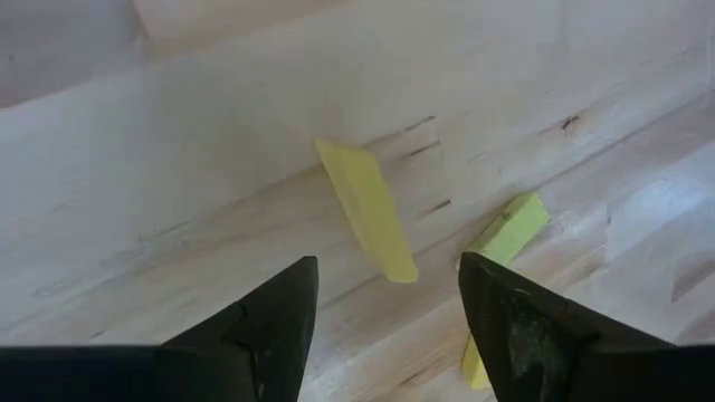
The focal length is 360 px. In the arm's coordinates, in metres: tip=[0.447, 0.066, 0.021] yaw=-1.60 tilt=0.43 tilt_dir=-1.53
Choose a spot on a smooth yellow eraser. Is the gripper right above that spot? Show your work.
Smooth yellow eraser: at (351, 165)
Where the gripper would land: (358, 237)
Gap right in the image ≈ -0.005 m
Gap up in the image ≈ 0.027 m
Image right, in the arm's axes = (cos(yaw), sin(yaw)) = (cos(-1.60), sin(-1.60)) = (-0.029, -1.000)
Image up, in the arm's axes = (-sin(yaw), cos(yaw)) = (1.000, -0.029)
Move = gap right * image right + gap up * image up = -0.005 * (-0.029, -1.000) + 0.027 * (1.000, -0.029) = (0.027, 0.004) m
New position = tip + move = (0.447, 0.066) + (0.027, 0.004) = (0.474, 0.070) m
Distance to move = sqrt(0.027^2 + 0.004^2) = 0.027 m
Lined up (within 0.02 m)? 0.027 >= 0.02, so no
